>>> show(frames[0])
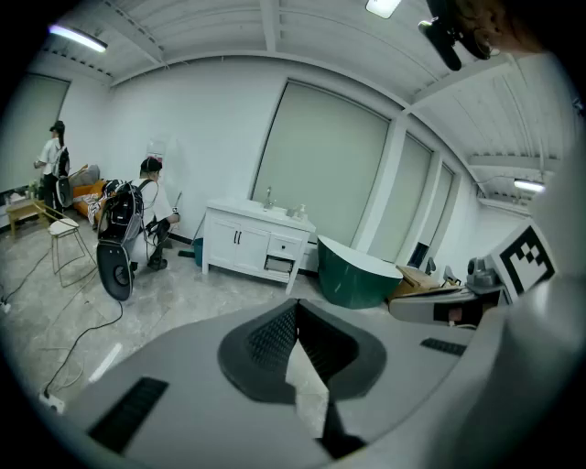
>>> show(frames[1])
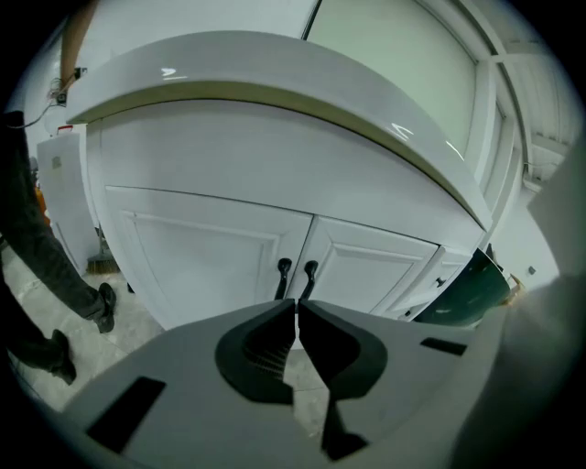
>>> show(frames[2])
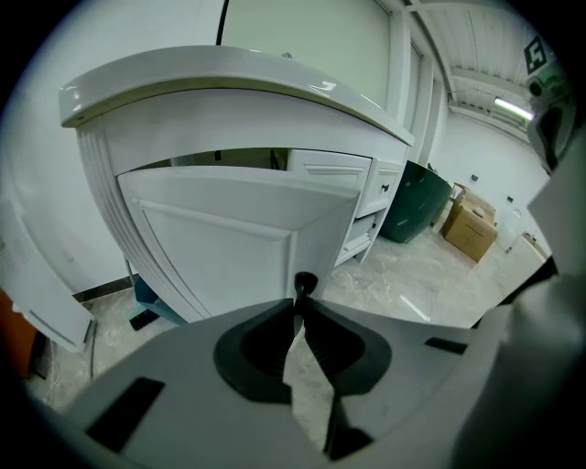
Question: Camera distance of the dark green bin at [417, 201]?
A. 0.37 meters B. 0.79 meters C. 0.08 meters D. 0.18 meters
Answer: B

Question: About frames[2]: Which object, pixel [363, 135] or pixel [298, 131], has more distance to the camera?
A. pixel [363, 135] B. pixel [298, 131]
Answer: A

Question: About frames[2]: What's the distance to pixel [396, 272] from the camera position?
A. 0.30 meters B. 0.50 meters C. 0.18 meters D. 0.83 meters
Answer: D

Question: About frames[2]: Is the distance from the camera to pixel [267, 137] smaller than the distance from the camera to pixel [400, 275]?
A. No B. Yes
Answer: B

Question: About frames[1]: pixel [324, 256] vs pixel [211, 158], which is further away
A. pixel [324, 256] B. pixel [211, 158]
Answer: A

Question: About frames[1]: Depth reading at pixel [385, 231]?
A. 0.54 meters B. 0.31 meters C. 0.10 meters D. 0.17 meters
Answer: D

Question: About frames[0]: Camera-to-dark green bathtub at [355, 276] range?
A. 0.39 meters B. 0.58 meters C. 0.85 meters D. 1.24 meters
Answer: D

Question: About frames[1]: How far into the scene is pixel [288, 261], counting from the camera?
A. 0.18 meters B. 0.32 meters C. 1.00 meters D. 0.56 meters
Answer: A

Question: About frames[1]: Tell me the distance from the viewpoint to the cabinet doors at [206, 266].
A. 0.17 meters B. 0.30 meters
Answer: A

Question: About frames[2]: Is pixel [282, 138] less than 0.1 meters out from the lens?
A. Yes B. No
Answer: B

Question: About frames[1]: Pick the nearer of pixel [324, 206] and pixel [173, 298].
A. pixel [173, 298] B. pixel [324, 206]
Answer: B

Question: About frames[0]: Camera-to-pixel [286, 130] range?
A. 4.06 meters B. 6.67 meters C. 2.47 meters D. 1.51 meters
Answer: D

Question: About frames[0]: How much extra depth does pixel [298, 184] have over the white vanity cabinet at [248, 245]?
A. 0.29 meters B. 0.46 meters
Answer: B

